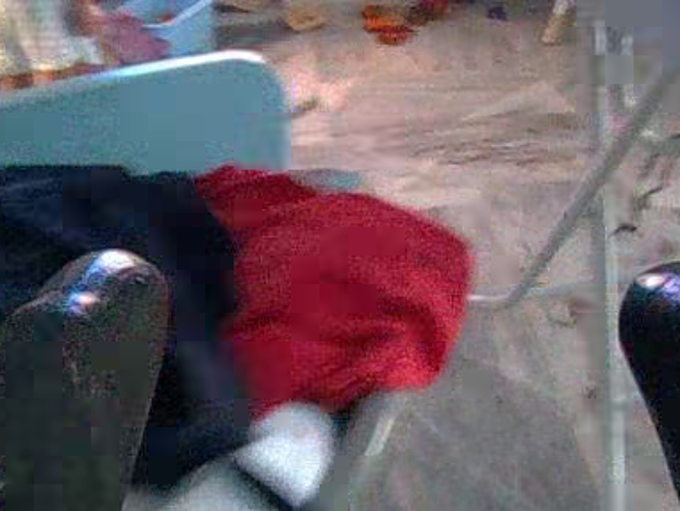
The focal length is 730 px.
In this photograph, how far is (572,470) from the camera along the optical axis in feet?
3.03

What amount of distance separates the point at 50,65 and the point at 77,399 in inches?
57.07

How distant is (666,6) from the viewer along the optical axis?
11.70 inches

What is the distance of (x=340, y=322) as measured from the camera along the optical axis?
30.4cm

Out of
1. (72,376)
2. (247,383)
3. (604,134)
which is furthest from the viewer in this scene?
(604,134)

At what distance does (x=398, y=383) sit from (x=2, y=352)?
24.3 centimetres

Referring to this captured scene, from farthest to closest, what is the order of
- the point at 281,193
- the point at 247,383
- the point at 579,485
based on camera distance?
the point at 579,485 → the point at 281,193 → the point at 247,383

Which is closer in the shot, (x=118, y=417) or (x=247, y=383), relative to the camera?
(x=118, y=417)

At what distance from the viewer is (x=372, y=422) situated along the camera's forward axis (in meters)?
0.28

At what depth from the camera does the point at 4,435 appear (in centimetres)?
6.3

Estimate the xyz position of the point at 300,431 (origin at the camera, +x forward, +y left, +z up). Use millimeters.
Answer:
(255, 14, -62)

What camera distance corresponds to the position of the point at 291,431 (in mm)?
252

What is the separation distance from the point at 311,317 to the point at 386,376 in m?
0.04

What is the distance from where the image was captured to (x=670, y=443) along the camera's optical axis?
90mm

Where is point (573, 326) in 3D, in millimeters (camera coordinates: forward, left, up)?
(1131, -369, -111)

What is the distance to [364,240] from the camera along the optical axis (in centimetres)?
33.9

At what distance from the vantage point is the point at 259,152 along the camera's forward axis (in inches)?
19.96

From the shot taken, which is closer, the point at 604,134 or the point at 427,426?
the point at 604,134

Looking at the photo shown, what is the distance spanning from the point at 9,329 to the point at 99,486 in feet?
0.07

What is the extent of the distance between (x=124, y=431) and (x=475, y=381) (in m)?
1.00

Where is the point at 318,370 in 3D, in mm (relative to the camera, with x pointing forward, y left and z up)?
(285, 8, -45)

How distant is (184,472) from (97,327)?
0.16m

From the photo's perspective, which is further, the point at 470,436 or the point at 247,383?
the point at 470,436
